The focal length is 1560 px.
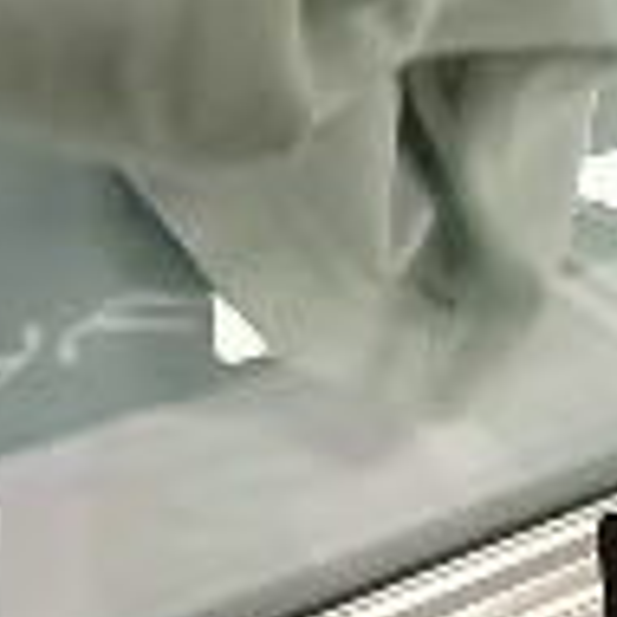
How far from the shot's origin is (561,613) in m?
0.35

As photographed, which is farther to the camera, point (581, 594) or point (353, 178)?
point (581, 594)

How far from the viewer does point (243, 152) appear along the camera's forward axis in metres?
0.25

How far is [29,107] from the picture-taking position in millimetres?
234

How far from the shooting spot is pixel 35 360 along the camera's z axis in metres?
0.26

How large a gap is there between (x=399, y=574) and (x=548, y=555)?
0.04 meters

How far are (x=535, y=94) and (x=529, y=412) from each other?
7.5cm

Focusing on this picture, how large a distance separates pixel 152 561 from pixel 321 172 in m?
0.08

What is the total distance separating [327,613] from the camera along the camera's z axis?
1.054ft

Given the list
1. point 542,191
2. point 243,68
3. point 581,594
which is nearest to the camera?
point 243,68

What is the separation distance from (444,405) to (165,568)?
6.4 cm

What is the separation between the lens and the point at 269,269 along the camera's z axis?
0.901 feet

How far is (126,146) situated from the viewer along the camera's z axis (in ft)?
0.79

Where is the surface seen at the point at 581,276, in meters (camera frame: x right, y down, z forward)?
(0.055, -0.007, 0.313)

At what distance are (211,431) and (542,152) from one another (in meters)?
0.08

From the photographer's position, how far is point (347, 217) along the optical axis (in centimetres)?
27.1

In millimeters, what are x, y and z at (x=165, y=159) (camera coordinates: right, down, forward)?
(-22, -24, 246)

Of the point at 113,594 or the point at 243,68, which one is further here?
the point at 113,594

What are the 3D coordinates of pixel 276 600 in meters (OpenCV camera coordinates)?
(-0.007, 0.059, 0.313)

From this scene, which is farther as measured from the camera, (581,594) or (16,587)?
(581,594)

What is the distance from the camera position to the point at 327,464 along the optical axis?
0.30 metres

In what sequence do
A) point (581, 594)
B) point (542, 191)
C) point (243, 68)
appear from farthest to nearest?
point (581, 594), point (542, 191), point (243, 68)

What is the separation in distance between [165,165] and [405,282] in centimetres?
6.1
